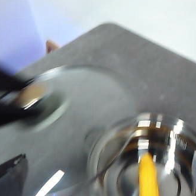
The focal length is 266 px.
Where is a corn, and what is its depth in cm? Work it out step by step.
Position in the image: (148, 184)
Edge pixels: (138, 185), (158, 185)
Span in pixels = 158 - 138 = 20 px
Physical span ~ 3.7 cm
Distance = focal length * physical span / span in pixels = 266 * 3.7 / 20 = 49.2 cm
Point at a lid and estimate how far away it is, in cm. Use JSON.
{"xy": [75, 105], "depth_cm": 78.2}
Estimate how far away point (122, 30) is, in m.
1.012
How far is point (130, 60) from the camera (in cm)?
89.8
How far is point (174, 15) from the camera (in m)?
0.820
